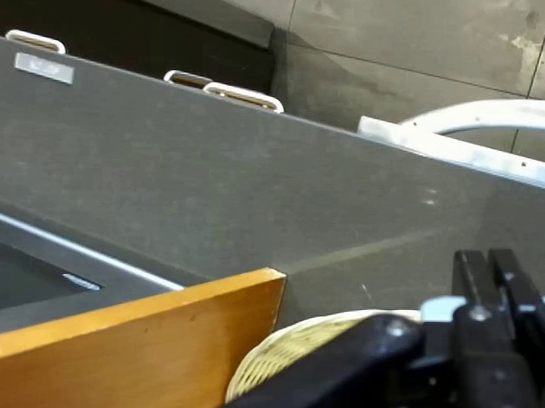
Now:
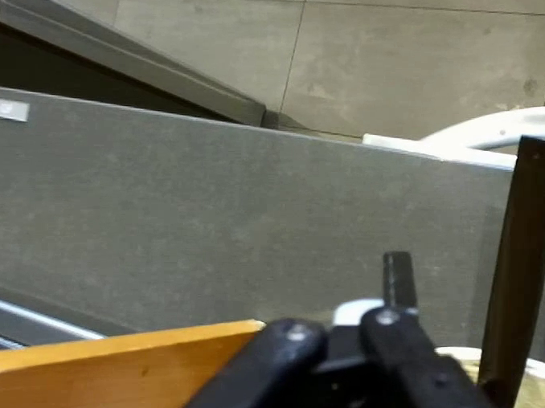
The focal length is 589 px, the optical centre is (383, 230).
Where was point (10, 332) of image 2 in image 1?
[79, 270]
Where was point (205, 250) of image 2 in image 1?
[229, 208]
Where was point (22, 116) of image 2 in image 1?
[68, 78]
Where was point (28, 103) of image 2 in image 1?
[73, 67]
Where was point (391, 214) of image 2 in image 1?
[379, 193]
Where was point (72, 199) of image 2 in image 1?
[116, 156]
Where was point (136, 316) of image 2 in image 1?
[173, 256]
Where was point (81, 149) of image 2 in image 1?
[122, 114]
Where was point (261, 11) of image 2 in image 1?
out of view
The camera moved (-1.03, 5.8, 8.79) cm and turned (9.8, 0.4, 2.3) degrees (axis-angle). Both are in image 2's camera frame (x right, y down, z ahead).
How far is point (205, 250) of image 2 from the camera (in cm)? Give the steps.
Same point in image 1: (229, 208)
Lens distortion: small
Without the rotation = (229, 208) rotated by (-9.8, -0.4, -2.3) degrees = (224, 316)
Parallax in y = 316 − 250 = 66 px
Pixels from centre = 316 − 230 = 86 px
Depth = (focal length × move down − pixels from centre × move ahead) / parallax = (589 × 5.8 − 86 × 8.79) / 66 = (3416.2 − 755.94) / 66 = 2660.26 / 66 = 40.3 cm
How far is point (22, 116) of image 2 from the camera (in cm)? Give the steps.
Same point in image 1: (68, 78)
Lens distortion: small
Without the rotation = (68, 78) rotated by (-9.8, -0.4, -2.3) degrees = (68, 194)
Parallax in y = 194 − 116 = 78 px
Pixels from centre = 194 − 230 = -36 px
Depth = (focal length × move down − pixels from centre × move ahead) / parallax = (589 × 5.8 − (-36) × 8.79) / 78 = (3416.2 − (-316.44)) / 78 = 3732.64 / 78 = 47.9 cm
